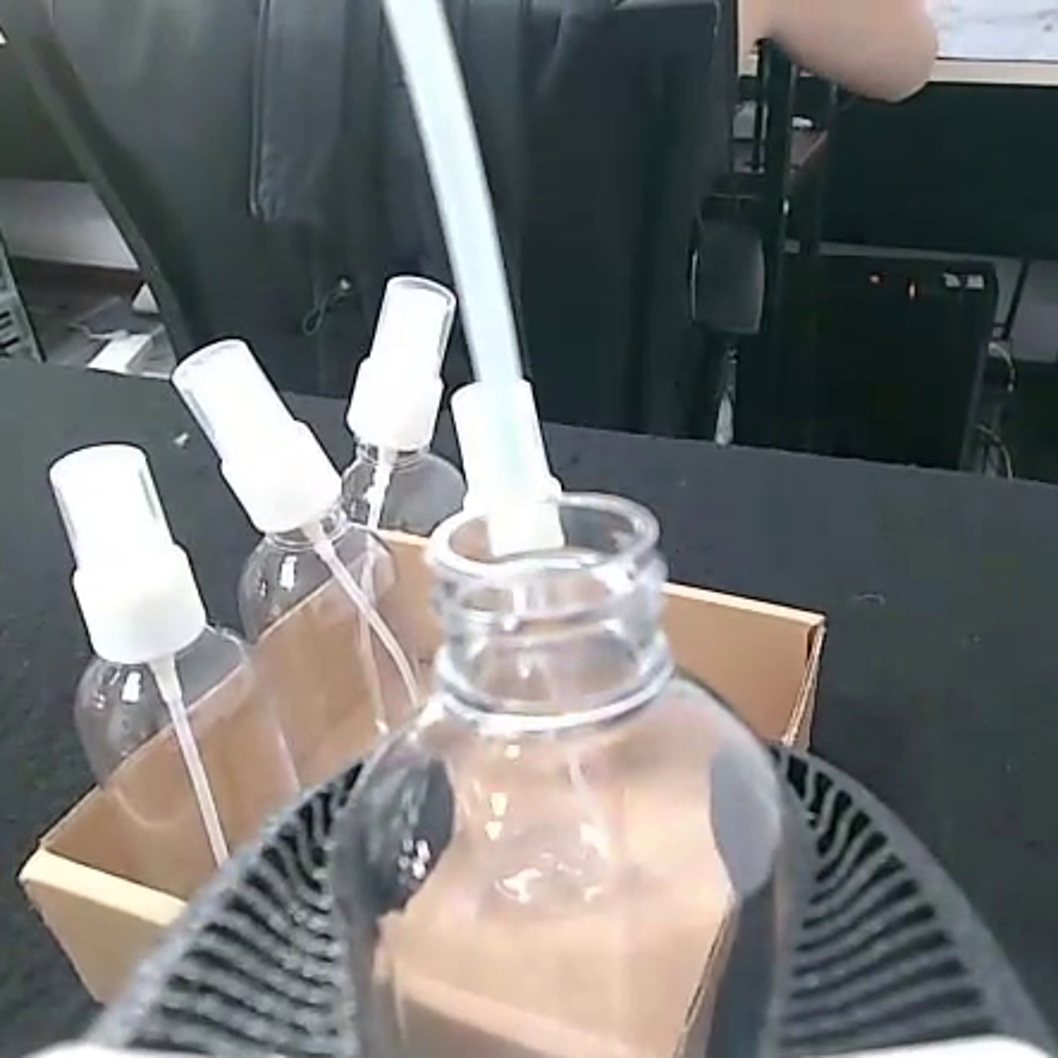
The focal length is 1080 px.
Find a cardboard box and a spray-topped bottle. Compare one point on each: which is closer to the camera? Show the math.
Cardboard box: at (751, 650), depth ≈ 31.8 cm
Spray-topped bottle: at (316, 579), depth ≈ 26.6 cm
Compare the depths: 26.6 < 31.8
Closer: spray-topped bottle
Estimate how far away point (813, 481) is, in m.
0.457
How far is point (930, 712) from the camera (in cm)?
34.3
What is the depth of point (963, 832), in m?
0.304
